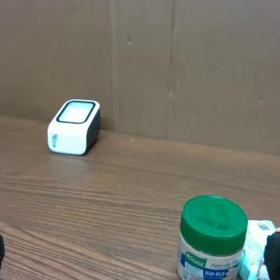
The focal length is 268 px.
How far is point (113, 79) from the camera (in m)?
0.646
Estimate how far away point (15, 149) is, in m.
0.593
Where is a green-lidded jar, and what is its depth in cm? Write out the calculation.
Position in the image: (211, 244)
Endpoints: (179, 242), (242, 247)
Size in the image = sqrt((242 - 179)^2 + (247 - 242)^2) = 63 px
Physical size: about 6.0 cm
Depth = focal length * physical size / size in the image = 268 * 6.0 / 63 = 25.5 cm
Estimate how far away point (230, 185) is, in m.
0.466
